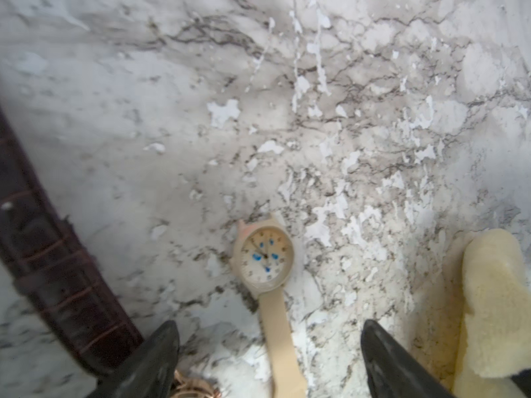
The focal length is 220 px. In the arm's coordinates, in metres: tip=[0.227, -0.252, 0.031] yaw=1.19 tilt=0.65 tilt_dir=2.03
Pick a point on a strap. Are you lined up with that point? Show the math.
Strap: pixel (283, 358)
Where the gripper would land if it went straight down: (247, 309)
Error right in the picture ≈ 0.021 m
Error up in the picture ≈ -0.030 m
Picture right, in the arm's axes = (cos(yaw), sin(yaw)) = (cos(1.19), sin(1.19)) = (0.372, 0.928)
Picture up, in the arm's axes = (-sin(yaw), cos(yaw)) = (-0.928, 0.372)
Move = error right · picture right + error up · picture up = 0.021 · (0.372, 0.928) + (-0.030) · (-0.928, 0.372) = (0.036, 0.008) m
New position = tip + move = (0.227, -0.252) + (0.036, 0.008) = (0.263, -0.244) m
Length of the move = √(0.036² + 0.008²) = 0.037 m
Lined up (within 0.02 m)? 0.037 ≥ 0.02, so no
